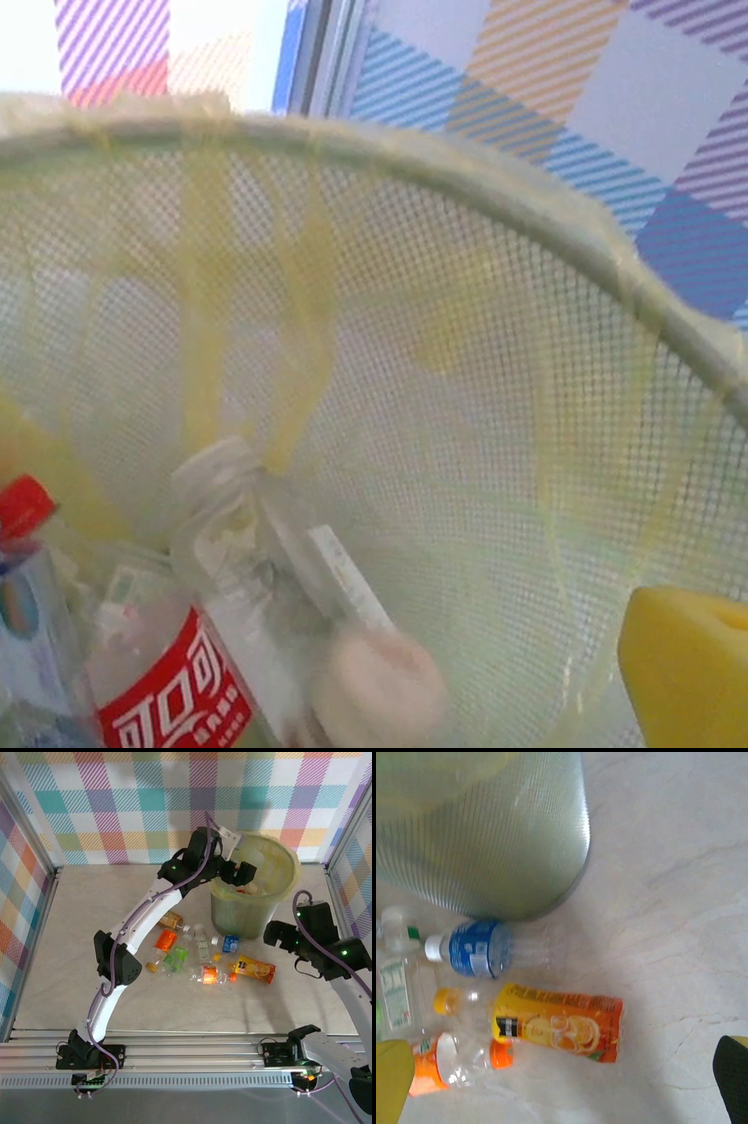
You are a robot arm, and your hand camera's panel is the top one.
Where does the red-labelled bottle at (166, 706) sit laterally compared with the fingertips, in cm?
left: 5 cm
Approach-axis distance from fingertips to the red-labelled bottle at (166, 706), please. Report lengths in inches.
4 in
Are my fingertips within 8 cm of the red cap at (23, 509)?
no
